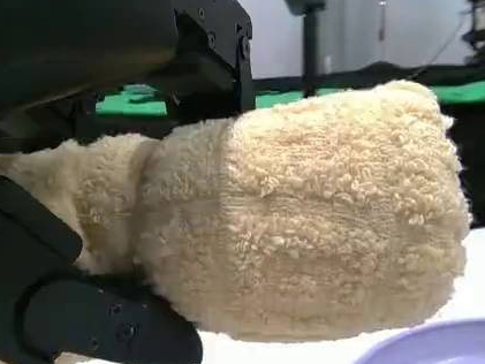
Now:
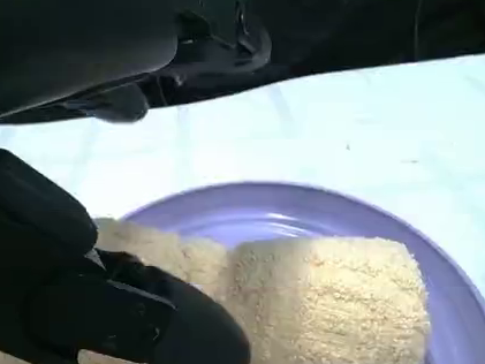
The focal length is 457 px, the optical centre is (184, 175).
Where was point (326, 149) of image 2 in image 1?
out of view
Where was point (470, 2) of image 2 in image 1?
out of view
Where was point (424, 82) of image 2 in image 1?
out of view
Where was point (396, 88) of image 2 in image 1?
out of view
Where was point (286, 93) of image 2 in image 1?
out of view
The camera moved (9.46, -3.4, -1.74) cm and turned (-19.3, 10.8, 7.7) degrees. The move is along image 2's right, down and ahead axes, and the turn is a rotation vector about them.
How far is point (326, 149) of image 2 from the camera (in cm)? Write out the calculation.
Match in image 1: out of view, so can't triangulate
Depth ≈ 35.1 cm
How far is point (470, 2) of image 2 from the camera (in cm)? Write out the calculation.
Match in image 1: out of view, so can't triangulate
Depth ≈ 68.3 cm
